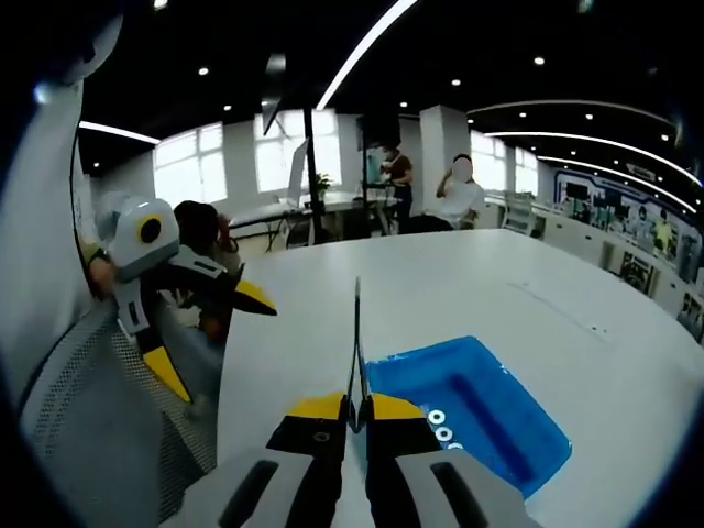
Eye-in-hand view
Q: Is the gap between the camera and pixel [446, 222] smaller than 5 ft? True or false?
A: False
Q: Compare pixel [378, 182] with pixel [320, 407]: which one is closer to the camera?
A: Pixel [320, 407] sits closer.
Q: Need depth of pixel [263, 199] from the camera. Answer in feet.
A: Maybe 13 ft.
